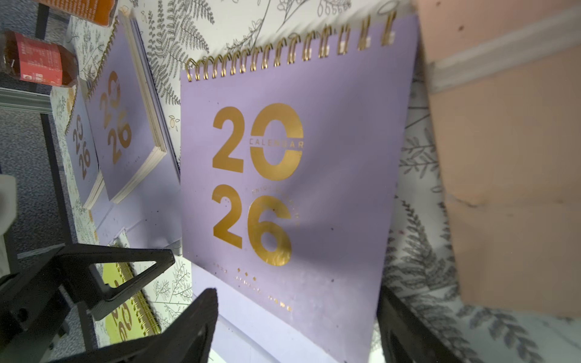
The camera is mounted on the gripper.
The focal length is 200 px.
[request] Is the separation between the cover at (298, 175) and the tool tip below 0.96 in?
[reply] nope
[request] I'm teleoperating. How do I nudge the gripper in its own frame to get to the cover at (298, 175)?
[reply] right: 0.1 in / up: 1.7 in / forward: 1.4 in
